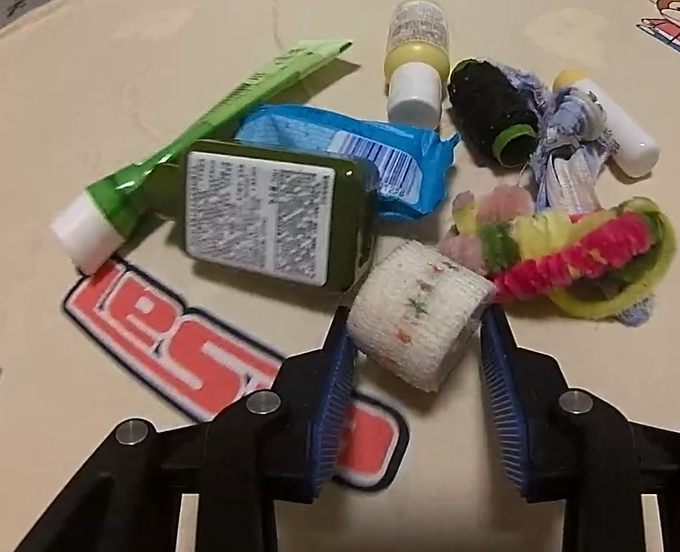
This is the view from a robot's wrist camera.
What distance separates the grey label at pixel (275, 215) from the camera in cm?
approx. 12.8 cm
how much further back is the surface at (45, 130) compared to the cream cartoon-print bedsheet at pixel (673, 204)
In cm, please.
approx. 8.5 cm
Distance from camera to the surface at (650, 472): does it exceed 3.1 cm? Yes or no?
yes
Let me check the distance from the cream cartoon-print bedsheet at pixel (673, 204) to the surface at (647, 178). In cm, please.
approx. 1.7 cm
